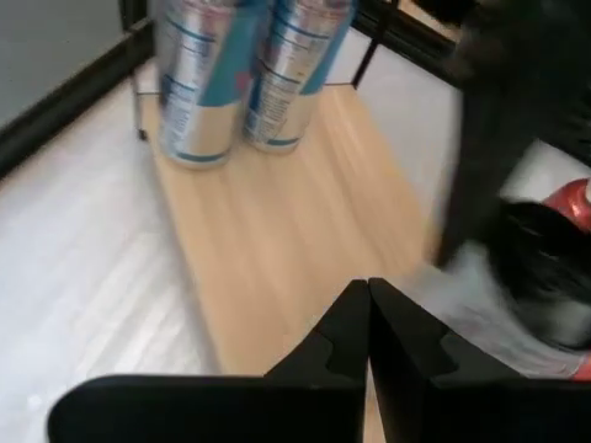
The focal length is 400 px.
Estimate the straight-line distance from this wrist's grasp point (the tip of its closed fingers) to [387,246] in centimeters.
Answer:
20.5

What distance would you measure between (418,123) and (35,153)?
37.6 cm

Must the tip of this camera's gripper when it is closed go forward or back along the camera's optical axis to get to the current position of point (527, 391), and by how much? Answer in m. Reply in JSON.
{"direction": "back", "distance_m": 0.075}

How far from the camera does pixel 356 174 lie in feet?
1.099

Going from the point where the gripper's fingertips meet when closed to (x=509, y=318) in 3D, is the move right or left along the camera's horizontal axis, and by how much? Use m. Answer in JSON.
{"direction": "right", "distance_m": 0.043}

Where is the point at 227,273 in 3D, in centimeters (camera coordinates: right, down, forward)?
(-4.3, 3.4, 26.0)

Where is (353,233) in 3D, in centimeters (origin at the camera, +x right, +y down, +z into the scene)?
(4.5, 0.9, 30.3)

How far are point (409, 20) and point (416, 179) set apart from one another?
0.904 feet

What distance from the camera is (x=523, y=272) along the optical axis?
0.119 meters

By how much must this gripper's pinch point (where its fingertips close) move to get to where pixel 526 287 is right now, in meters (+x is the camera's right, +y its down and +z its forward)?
(0.052, 0.000, 0.008)

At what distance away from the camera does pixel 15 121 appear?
0.996 feet

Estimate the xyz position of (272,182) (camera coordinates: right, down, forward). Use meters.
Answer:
(-0.017, -0.029, 0.306)

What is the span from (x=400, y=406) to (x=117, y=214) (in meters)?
0.282

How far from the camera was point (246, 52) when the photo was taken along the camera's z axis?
217 millimetres

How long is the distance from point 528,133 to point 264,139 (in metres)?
0.217

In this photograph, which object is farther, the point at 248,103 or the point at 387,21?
the point at 387,21

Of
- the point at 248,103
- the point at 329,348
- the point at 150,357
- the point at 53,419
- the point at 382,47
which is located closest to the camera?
the point at 53,419

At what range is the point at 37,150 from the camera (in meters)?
0.312

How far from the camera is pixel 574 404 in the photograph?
0.033m

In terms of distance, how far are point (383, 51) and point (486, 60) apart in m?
0.440

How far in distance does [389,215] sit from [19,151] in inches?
11.01

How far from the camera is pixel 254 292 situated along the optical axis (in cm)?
25.9

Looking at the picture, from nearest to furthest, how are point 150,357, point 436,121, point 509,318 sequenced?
point 509,318, point 150,357, point 436,121

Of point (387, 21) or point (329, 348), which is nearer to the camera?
point (329, 348)

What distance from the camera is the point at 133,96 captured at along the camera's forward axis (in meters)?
0.361

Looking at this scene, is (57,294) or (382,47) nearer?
(57,294)

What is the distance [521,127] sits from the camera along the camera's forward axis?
109 millimetres
